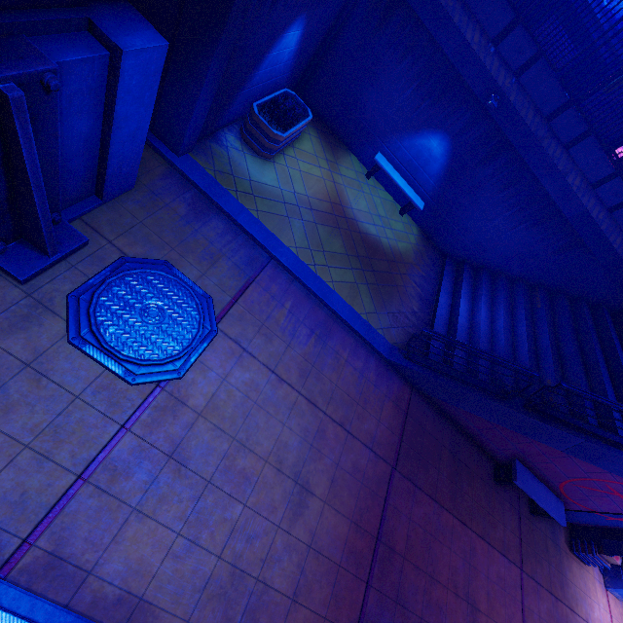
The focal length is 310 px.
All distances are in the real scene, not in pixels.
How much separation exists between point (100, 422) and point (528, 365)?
34.1ft

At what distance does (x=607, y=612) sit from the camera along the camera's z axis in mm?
9688

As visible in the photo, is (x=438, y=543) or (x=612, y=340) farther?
(x=612, y=340)

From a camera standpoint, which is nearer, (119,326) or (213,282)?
(119,326)

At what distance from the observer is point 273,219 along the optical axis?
7531mm

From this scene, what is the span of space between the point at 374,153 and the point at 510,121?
4.03m

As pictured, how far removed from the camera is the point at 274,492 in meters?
5.21

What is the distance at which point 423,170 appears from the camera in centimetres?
1069

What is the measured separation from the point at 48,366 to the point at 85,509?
6.13 ft

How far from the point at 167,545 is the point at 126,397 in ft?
6.73

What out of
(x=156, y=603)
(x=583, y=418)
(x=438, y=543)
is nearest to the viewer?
(x=156, y=603)

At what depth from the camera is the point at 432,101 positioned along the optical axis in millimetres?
9328

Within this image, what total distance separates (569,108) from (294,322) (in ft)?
30.7

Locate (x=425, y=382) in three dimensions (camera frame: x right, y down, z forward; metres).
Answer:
(2.95, 1.82, 8.04)

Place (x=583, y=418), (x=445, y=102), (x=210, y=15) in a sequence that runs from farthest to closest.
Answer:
(x=445, y=102)
(x=583, y=418)
(x=210, y=15)

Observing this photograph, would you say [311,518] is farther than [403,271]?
No

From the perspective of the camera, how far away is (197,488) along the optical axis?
4.58 metres

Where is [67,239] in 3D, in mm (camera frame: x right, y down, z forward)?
(-3688, -1082, 4711)

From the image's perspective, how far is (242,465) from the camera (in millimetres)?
5074

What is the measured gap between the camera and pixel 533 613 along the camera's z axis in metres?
7.73

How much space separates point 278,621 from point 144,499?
2687 mm

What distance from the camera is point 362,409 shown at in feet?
23.0

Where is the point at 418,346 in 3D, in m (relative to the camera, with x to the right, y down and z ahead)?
(3.09, 1.00, 9.04)
